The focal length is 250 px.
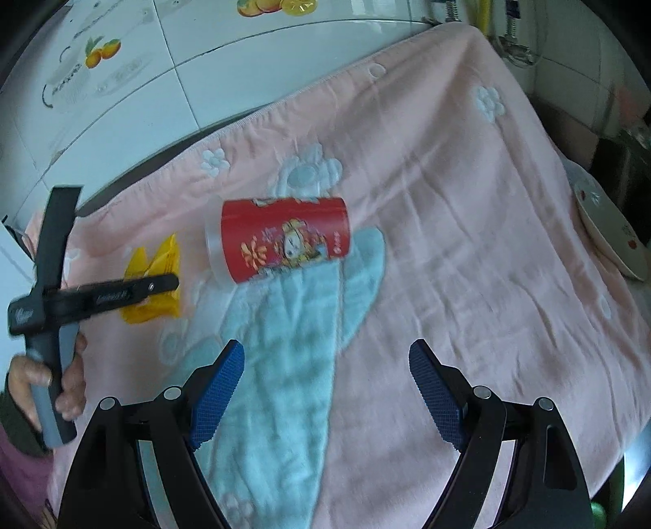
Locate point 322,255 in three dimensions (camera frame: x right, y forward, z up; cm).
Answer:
(-0.2, 21.0, 1.8)

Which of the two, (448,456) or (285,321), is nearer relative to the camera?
(448,456)

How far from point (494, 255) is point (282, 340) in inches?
8.28

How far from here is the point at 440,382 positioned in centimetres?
7.9

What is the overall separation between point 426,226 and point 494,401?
193 mm

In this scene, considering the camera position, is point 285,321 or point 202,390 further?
point 285,321

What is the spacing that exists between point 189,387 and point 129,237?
37.6cm

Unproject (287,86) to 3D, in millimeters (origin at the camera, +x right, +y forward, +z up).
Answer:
(-49, 257, 250)

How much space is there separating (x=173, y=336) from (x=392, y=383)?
21.0 cm

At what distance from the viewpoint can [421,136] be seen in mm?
234

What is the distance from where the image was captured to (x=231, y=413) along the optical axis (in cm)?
16.5

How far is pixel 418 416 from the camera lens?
5.59 inches

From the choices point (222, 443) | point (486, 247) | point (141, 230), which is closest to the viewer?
point (222, 443)

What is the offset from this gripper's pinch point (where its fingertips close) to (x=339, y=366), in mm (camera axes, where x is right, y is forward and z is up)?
(10, 48, -29)

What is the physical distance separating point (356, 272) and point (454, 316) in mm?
94

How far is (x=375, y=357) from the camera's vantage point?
0.176 m

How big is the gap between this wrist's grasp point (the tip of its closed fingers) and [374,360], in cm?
6.3

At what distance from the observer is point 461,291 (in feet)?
0.627

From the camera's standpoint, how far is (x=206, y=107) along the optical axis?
0.250 m

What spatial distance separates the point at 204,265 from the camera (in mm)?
267

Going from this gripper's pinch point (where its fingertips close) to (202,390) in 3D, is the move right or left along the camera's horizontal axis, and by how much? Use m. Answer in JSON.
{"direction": "left", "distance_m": 0.043}

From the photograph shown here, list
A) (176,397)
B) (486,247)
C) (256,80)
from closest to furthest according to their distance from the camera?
1. (176,397)
2. (486,247)
3. (256,80)

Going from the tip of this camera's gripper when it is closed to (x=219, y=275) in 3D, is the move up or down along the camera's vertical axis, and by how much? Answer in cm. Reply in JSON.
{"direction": "up", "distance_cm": 3.8}

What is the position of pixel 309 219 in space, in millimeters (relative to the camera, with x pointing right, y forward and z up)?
(-12, 195, 45)

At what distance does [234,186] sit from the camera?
31.7 cm

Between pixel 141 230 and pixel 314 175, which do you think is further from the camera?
pixel 141 230
